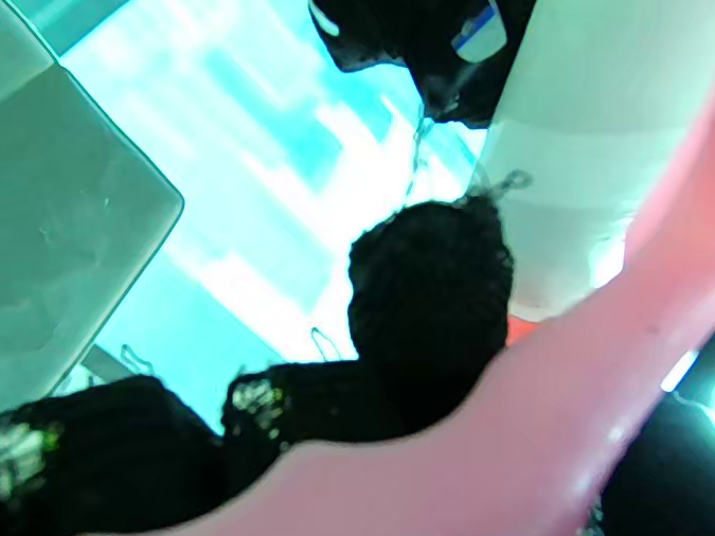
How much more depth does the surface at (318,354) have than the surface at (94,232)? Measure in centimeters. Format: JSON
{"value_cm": 14.2}
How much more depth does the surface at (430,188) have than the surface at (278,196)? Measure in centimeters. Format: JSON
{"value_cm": 22.5}
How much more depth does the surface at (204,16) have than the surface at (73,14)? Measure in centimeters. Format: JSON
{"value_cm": 10.9}
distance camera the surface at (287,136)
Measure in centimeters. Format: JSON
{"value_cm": 66.3}
